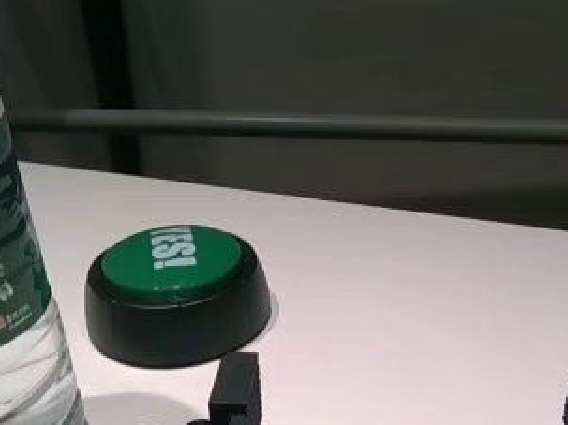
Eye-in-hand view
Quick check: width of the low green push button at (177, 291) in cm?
8.2cm

